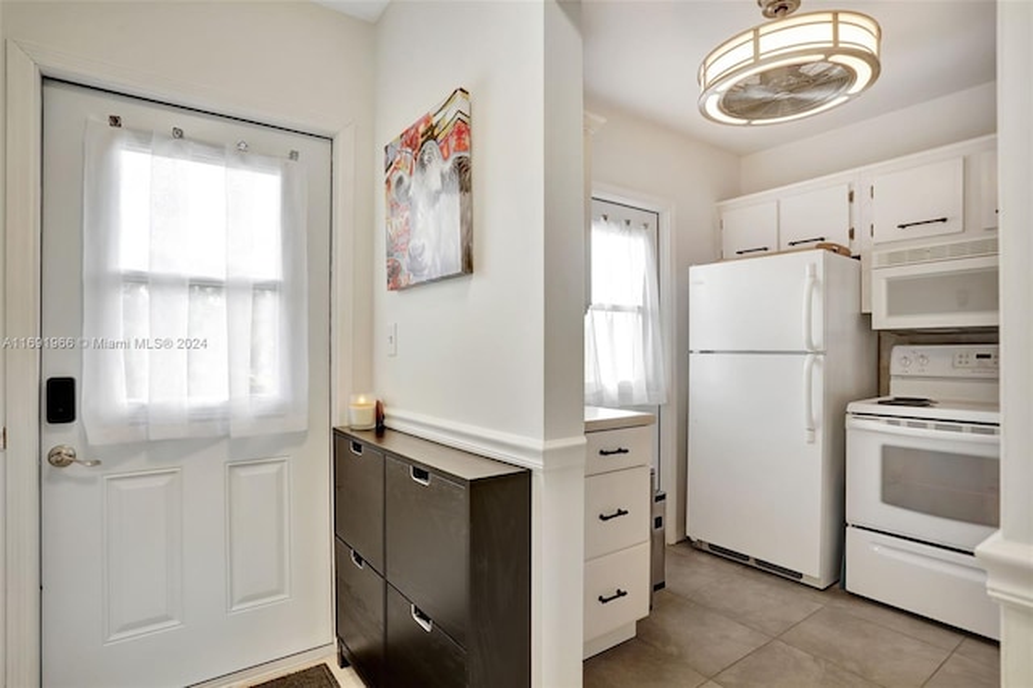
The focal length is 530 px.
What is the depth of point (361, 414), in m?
2.158
